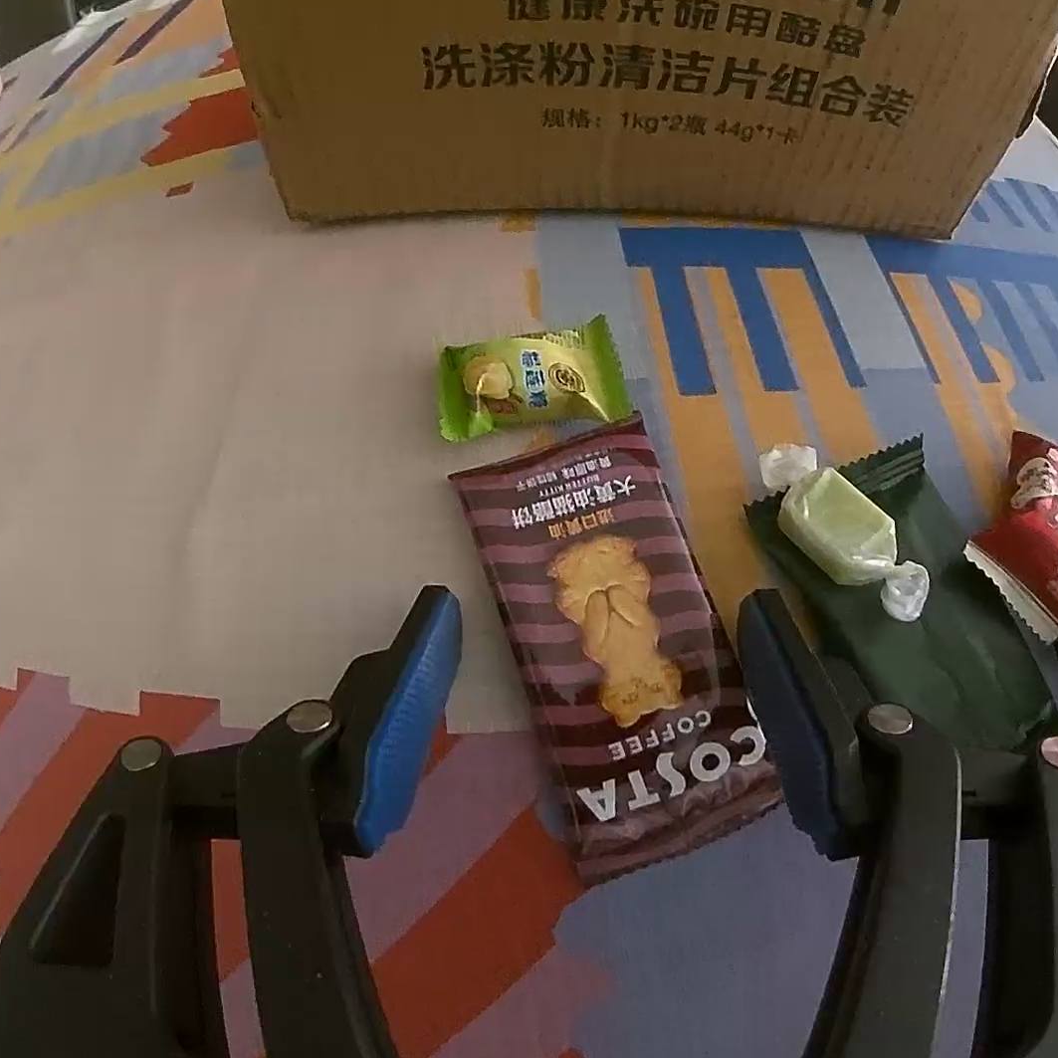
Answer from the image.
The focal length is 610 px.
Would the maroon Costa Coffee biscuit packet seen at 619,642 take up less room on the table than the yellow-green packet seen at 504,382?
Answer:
No
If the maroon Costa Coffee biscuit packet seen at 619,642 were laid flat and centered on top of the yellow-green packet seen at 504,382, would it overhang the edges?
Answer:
Yes
